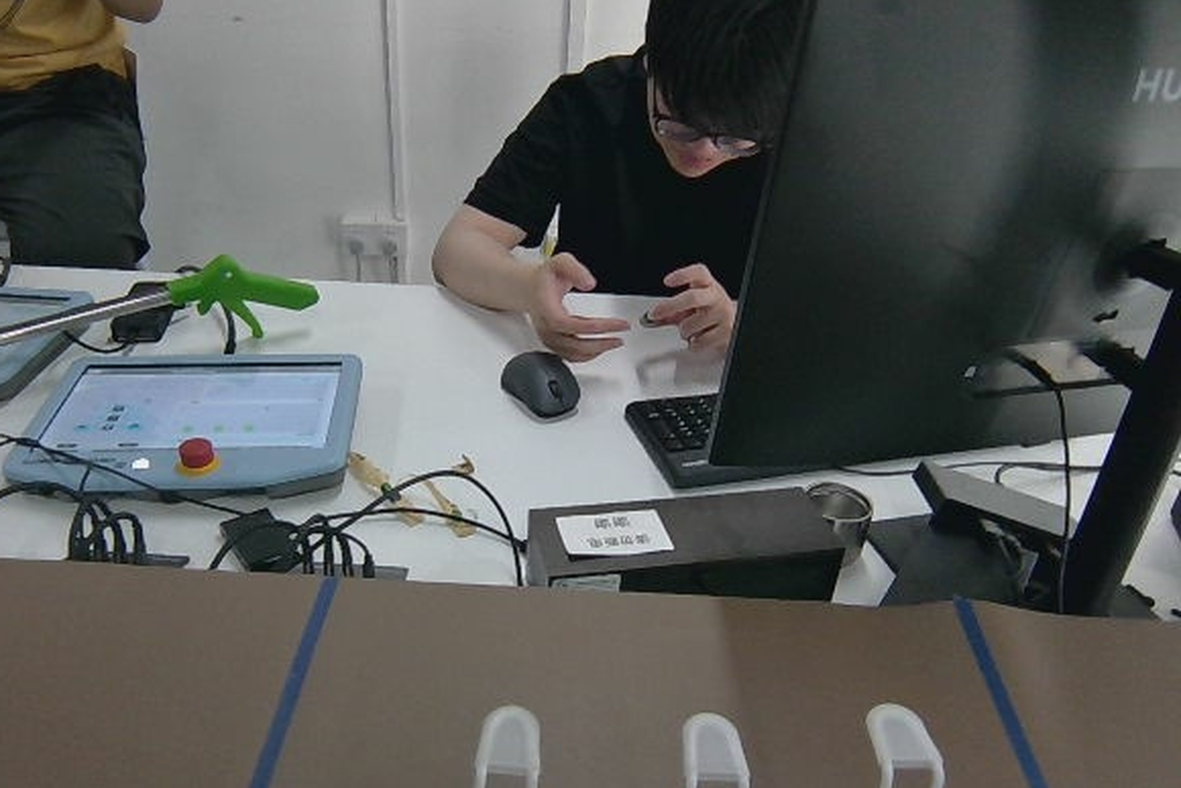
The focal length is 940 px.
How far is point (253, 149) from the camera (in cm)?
236.1
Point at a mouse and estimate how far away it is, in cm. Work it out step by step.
Pixel: (540, 379)
Edges: (521, 405), (563, 363)
Size in pixels = sqrt((563 - 521)^2 + (405 - 363)^2) = 59 px
True size ≈ 6.3 cm
Distance from the camera = focal length * true size / size in pixels = 940 * 6.3 / 59 = 100.4 cm
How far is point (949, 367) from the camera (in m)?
0.65
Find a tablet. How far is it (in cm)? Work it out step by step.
Pixel: (147, 424)
Edges: (26, 429), (352, 425)
Size in pixels = sqrt((352 - 26)^2 + (429 - 425)^2) = 326 px
True size ≈ 29.7 cm
Distance from the camera = focal length * true size / size in pixels = 940 * 29.7 / 326 = 85.6 cm
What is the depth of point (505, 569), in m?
0.77
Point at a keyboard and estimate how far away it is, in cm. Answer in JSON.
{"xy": [672, 424], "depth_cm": 93.5}
